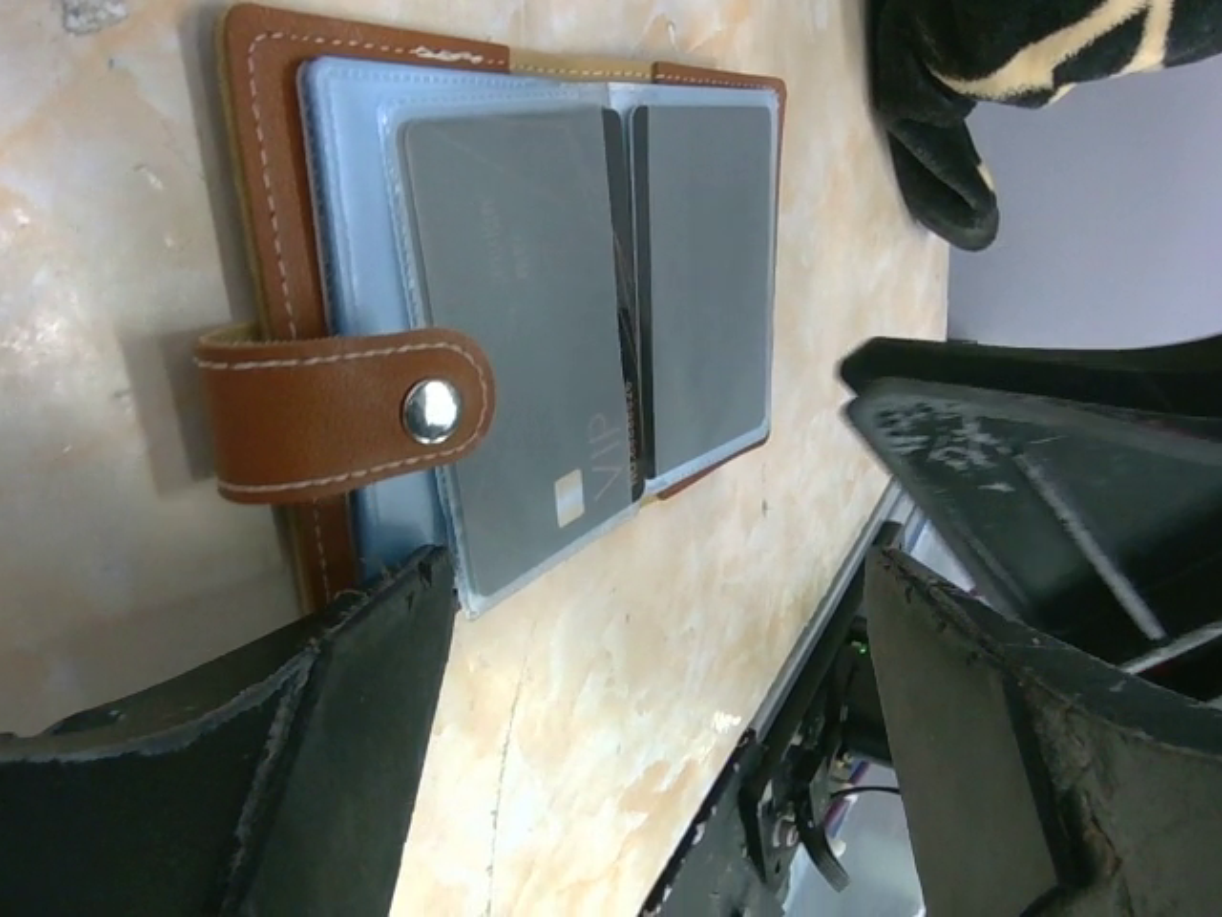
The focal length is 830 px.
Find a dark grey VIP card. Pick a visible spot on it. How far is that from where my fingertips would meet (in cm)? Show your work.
Where the fingertips would meet: pixel (655, 566), depth ≈ 14.9 cm
Dark grey VIP card: pixel (503, 170), depth ≈ 14.2 cm
Ahead = object depth - fingertip depth = 14.2 - 14.9 = -0.7 cm
Right of the fingertips ≈ -2.6 cm
Down from the fingertips ≈ -6.9 cm
Distance = √(ahead² + right² + down²) = √((-0.7)² + (-2.6)² + (-6.9)²) = 7.4 cm
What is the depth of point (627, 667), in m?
0.233
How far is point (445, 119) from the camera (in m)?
0.130
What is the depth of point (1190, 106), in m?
0.477
